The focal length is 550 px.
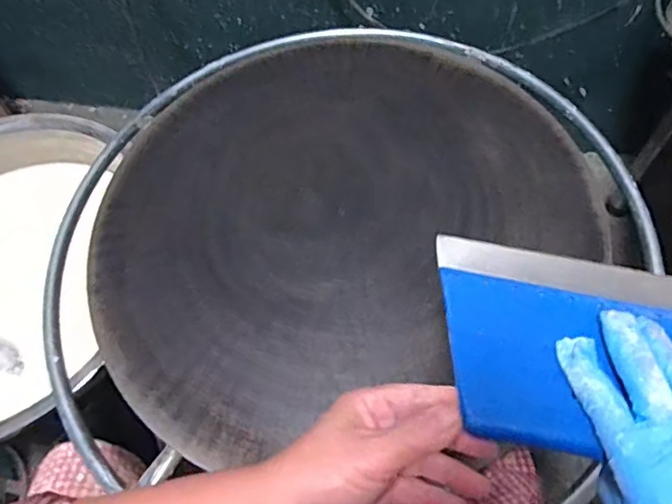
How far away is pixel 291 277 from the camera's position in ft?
1.96

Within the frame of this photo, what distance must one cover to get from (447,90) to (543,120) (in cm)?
12.7

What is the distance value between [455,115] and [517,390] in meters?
0.42

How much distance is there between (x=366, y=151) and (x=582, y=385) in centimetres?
41.2

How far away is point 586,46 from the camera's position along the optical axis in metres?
1.05

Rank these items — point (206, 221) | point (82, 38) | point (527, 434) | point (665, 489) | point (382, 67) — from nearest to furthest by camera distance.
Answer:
point (665, 489), point (527, 434), point (206, 221), point (382, 67), point (82, 38)

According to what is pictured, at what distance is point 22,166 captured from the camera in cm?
103.4

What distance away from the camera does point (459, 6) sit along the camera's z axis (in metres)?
1.01

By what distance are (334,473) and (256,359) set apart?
0.27m

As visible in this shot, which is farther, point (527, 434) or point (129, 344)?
point (129, 344)

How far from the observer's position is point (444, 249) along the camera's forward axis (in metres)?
0.38

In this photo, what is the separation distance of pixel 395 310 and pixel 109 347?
30.3 centimetres

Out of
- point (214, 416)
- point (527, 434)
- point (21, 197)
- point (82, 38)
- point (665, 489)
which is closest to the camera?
point (665, 489)

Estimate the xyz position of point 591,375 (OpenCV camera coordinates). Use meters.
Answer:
(0.149, 0.071, 0.329)

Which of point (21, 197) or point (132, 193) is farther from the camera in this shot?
point (21, 197)

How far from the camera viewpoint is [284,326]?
577mm

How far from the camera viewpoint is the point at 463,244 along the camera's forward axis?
37.7 cm

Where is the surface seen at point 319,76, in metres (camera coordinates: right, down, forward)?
(-0.022, -0.240, 0.724)

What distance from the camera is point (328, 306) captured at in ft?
1.91

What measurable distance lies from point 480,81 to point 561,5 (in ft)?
1.36

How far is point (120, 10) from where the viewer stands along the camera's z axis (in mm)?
1175

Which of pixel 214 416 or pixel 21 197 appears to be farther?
pixel 21 197

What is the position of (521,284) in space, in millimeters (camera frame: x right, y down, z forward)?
(124, 20, 369)
